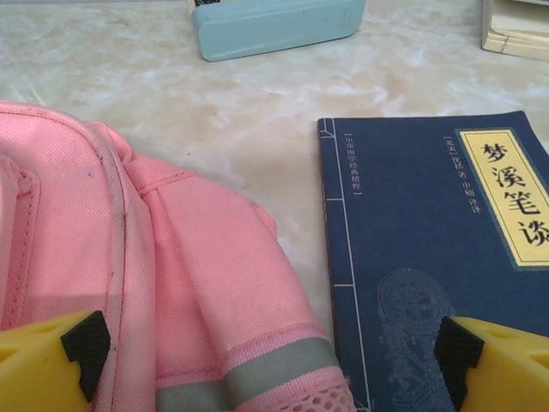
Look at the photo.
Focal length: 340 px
> Looking at a transparency of this image from its reverse side, is the dark blue book at (437, 201) to the right or left?
left
> Which of the gripper's sides, right or left, faces away from the cream book at (515, 26) from the wrist camera's view?
left
